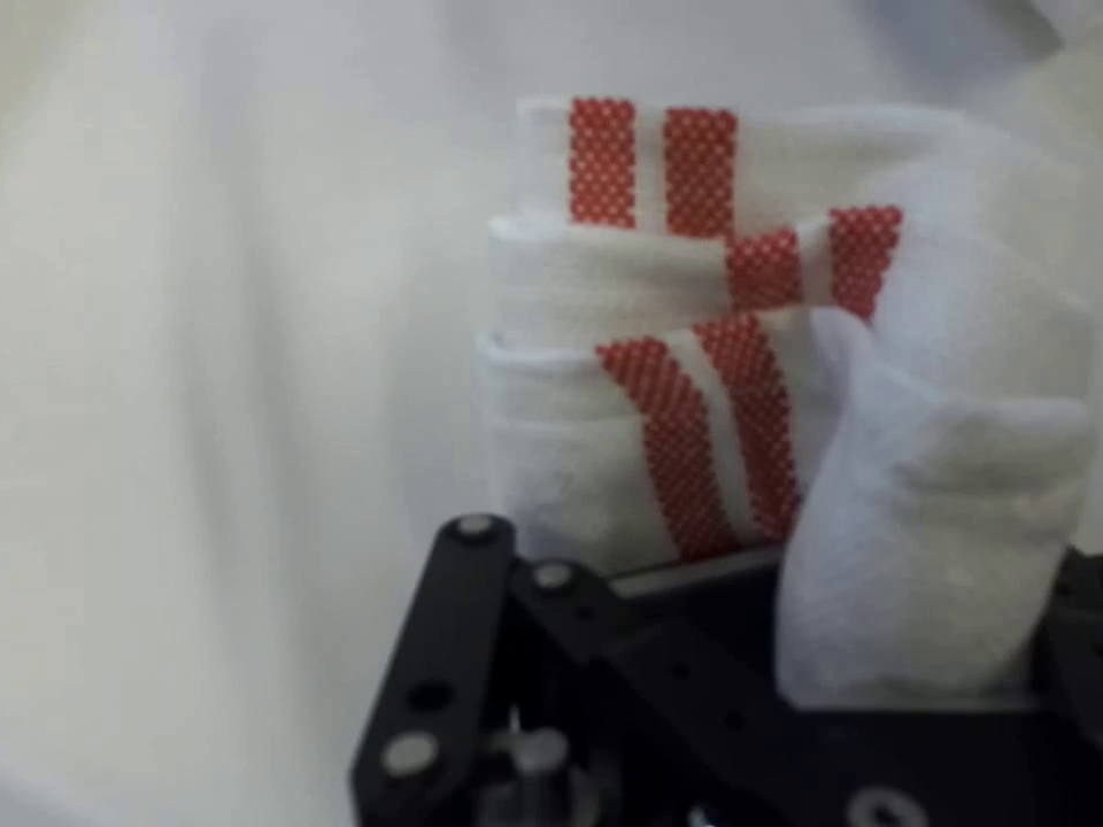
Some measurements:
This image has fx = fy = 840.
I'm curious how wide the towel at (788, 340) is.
That'd be about 9cm.

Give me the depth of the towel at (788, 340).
Its depth is about 13cm.

